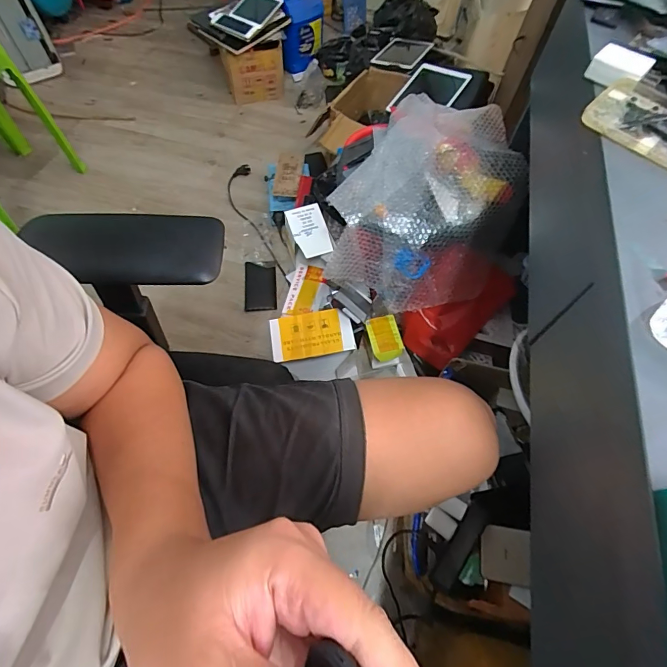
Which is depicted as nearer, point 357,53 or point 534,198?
point 534,198

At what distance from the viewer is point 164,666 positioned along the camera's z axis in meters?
0.170

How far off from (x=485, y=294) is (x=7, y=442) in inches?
36.69

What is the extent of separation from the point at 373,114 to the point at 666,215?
122.3 centimetres

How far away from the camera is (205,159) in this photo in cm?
138.3

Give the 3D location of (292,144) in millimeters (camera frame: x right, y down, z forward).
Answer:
(-150, -698, 1405)

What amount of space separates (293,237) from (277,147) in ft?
1.903

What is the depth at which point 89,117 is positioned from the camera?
1461mm

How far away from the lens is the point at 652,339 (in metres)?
0.285

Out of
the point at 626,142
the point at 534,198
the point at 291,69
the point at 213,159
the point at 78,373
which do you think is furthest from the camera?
the point at 291,69

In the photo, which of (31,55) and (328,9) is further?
(328,9)

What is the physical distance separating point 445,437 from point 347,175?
0.625 meters

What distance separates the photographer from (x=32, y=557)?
24.9 centimetres

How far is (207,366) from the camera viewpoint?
58.7 centimetres

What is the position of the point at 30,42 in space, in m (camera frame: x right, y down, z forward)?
(-1.170, -1.128, 1.425)

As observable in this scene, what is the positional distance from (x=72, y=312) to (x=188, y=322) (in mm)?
844

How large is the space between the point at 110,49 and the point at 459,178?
1.759 meters

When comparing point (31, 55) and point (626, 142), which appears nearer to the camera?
point (626, 142)

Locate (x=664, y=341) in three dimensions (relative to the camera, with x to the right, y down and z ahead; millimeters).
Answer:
(226, 3, 282)

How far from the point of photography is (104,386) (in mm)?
334

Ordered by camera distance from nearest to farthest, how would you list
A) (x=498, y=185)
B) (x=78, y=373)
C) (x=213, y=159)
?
(x=78, y=373) → (x=498, y=185) → (x=213, y=159)

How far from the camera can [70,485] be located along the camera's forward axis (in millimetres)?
268

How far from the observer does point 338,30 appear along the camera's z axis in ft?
5.791
